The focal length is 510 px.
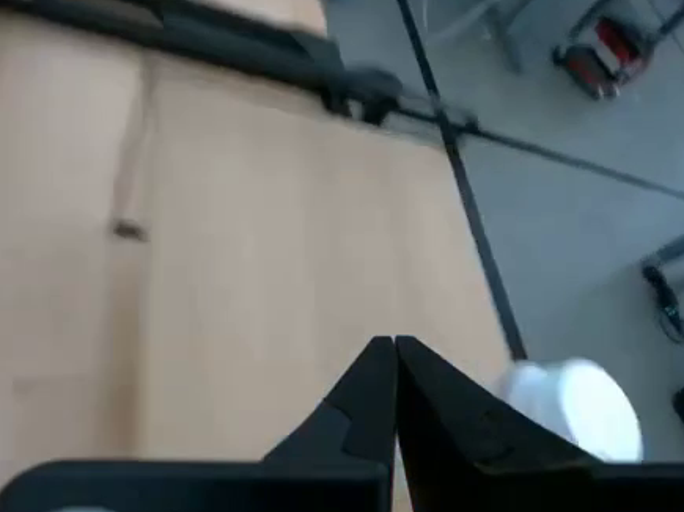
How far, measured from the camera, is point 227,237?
23.9 cm

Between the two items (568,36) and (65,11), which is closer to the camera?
(65,11)

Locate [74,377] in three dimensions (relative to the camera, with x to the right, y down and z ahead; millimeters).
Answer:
(-164, 75, 311)

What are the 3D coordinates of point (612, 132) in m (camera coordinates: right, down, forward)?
(1.570, -0.715, 2.967)

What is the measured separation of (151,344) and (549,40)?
3530mm

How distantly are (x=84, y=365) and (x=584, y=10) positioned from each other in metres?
3.627

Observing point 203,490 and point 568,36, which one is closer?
point 203,490

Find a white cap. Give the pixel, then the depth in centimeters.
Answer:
(573, 410), 18.2 centimeters

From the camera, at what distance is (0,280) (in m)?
0.319

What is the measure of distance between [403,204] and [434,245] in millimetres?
31

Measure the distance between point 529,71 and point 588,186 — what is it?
2.556 feet

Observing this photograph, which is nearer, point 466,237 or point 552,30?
point 466,237

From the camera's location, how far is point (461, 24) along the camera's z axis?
2667mm

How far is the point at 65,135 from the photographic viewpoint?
39.0 centimetres

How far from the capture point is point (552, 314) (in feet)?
6.223

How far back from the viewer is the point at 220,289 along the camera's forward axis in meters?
0.225

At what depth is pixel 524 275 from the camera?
193.5cm

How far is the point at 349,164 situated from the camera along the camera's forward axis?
30.5cm
